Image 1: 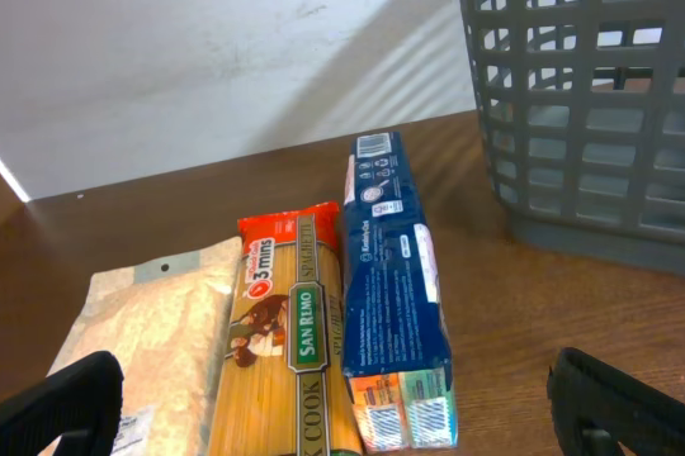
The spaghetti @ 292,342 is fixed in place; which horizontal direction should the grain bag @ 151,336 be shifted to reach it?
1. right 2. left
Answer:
1.
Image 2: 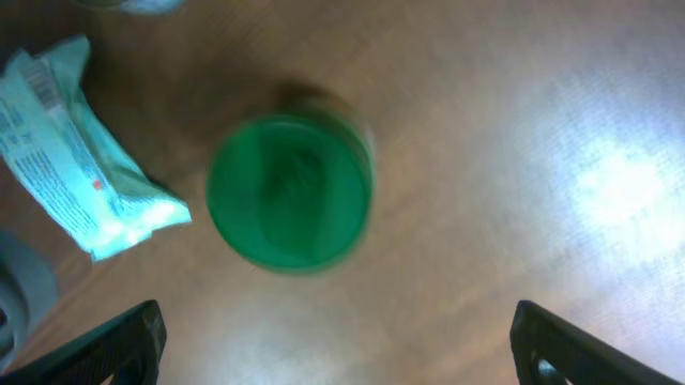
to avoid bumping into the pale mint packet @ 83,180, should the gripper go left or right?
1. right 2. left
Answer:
1.
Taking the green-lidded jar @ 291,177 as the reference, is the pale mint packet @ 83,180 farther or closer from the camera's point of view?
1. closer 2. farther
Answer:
2.
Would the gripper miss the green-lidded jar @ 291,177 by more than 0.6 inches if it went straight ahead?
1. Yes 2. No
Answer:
1.
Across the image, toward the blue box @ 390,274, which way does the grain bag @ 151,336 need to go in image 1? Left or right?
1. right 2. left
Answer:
1.
